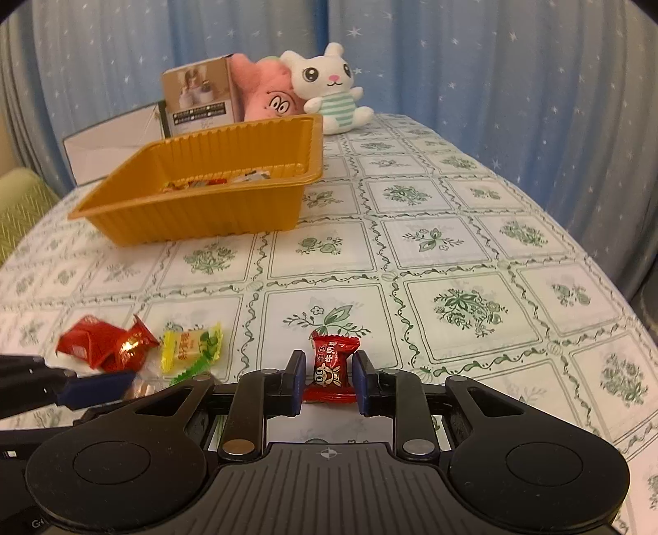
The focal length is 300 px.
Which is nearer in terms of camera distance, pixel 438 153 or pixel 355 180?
pixel 355 180

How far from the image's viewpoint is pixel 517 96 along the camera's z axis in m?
0.574

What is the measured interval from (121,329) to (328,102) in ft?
1.577

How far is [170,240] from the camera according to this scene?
29.2cm

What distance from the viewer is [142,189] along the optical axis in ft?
1.165

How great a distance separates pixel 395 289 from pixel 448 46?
73.8 centimetres

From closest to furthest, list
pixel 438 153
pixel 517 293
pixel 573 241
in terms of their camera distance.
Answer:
pixel 517 293 < pixel 573 241 < pixel 438 153

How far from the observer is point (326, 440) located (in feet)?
0.462

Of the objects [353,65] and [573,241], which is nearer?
[573,241]

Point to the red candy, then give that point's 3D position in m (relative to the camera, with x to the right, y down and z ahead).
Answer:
(331, 367), at (0.002, 0.038, 0.138)

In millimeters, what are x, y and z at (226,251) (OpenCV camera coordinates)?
(-92, -30, 268)

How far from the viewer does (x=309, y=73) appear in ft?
1.455

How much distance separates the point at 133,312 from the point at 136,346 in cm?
6.0

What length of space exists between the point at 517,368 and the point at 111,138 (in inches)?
28.72

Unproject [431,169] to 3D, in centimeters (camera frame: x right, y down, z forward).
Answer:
(13.7, -15.2, 37.1)

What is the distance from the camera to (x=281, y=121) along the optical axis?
0.367 metres

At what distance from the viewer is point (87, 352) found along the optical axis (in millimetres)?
163

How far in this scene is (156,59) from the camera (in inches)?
25.01
